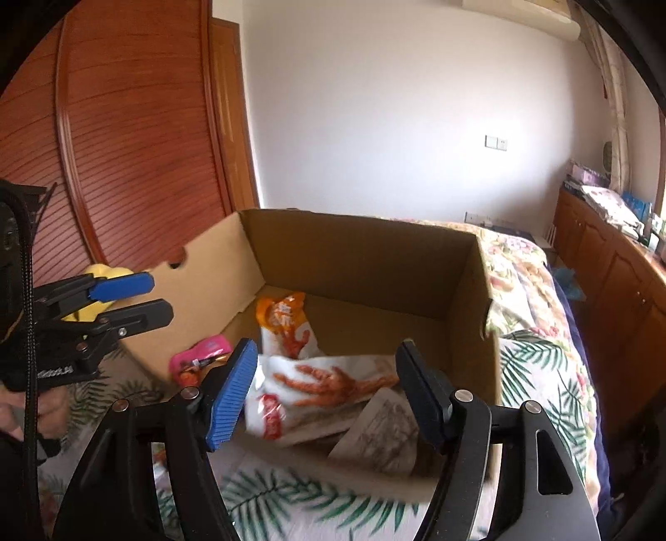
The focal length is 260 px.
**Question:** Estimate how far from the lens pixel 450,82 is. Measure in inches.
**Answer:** Pixel 450,82 sits about 46 inches away.

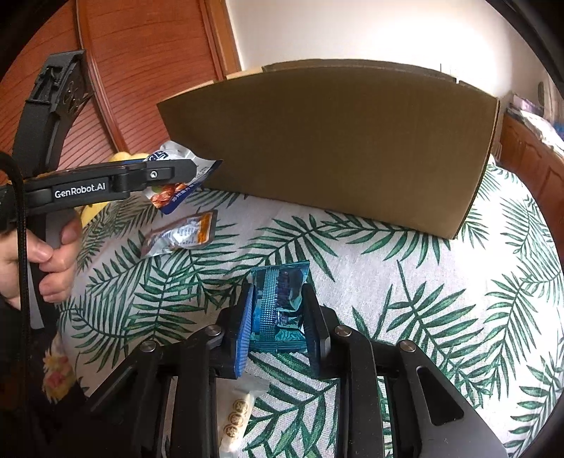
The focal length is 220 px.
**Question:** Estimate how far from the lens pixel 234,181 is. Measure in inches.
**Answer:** Pixel 234,181 sits about 9 inches away.

